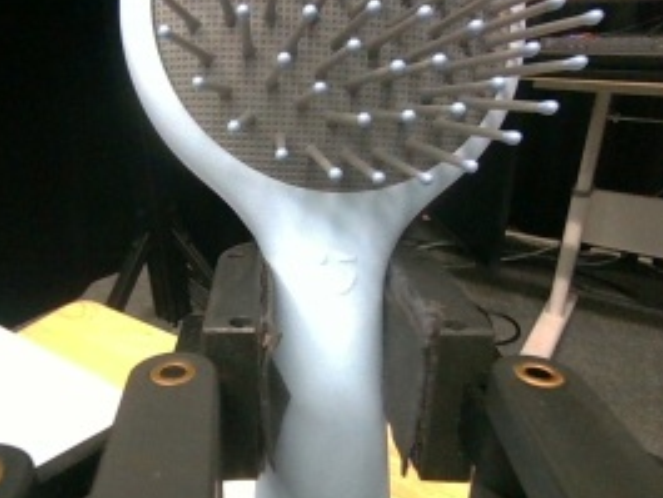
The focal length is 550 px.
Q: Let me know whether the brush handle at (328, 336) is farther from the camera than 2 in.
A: Yes
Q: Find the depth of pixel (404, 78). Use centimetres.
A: 8.3
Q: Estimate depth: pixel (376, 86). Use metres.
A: 0.083
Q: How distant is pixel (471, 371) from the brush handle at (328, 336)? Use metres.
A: 0.024
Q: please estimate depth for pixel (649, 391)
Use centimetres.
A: 139.1
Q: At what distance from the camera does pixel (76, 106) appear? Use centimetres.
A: 119.6
